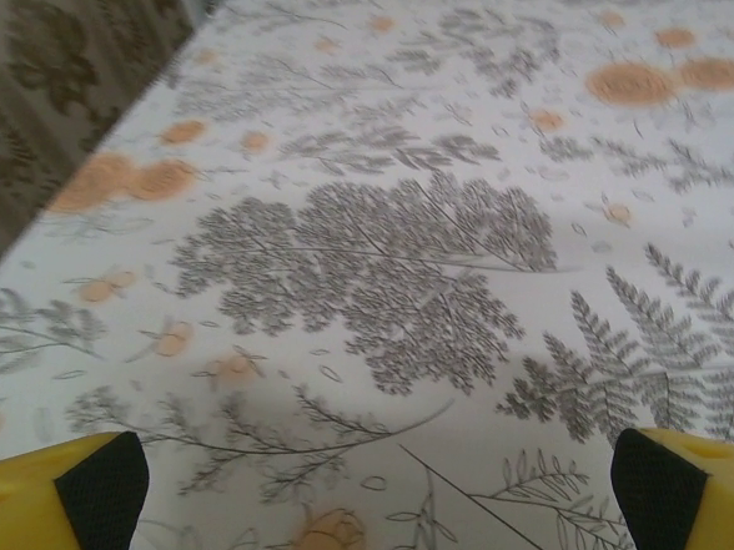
The surface at (602,271) lies at a distance from the surface at (712,473) of about 0.119 m.
Comparing the surface at (682,86) and the surface at (101,304), the smaller distance from the camera belongs to the surface at (101,304).
The real-world distance between the surface at (274,230) and the surface at (450,159) is approximately 0.088 m.
The distance from the camera to the surface at (602,271) is 0.178 m.
